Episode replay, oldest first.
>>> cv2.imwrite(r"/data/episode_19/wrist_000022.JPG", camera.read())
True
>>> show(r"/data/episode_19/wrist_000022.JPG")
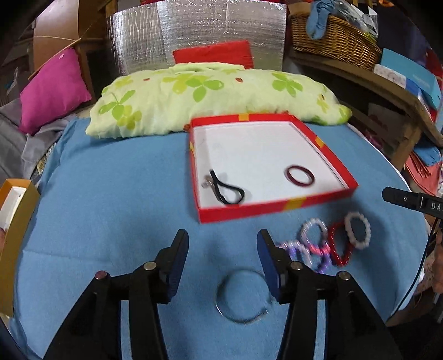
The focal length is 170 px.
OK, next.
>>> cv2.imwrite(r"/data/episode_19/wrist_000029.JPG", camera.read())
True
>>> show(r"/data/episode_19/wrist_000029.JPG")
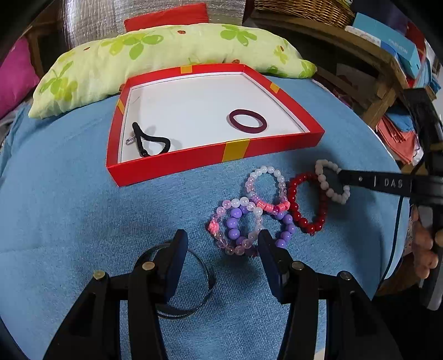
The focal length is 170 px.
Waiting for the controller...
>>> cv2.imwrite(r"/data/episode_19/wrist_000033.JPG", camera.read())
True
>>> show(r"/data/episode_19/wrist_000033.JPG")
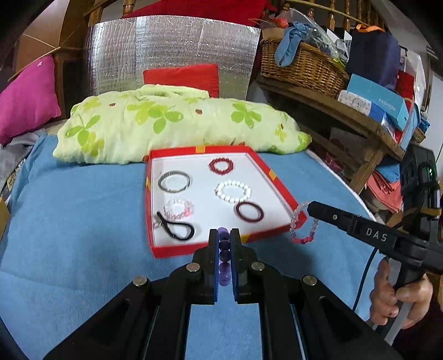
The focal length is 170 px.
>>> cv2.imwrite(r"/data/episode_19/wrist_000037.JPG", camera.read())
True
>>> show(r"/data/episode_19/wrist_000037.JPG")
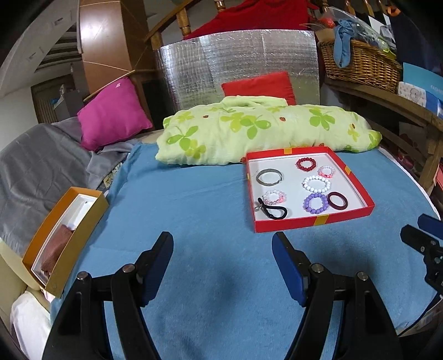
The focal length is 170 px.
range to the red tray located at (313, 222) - 0.27 m
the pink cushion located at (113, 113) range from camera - 0.64 m
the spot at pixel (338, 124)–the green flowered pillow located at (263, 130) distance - 0.26 m
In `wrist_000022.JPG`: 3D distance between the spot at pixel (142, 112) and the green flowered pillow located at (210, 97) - 0.16 m
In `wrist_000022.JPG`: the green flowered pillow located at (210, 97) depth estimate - 0.35 m
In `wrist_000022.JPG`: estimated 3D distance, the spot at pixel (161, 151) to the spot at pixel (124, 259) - 0.23 m
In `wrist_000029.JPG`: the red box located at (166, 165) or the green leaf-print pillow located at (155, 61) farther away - The green leaf-print pillow
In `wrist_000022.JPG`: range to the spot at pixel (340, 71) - 0.44 m
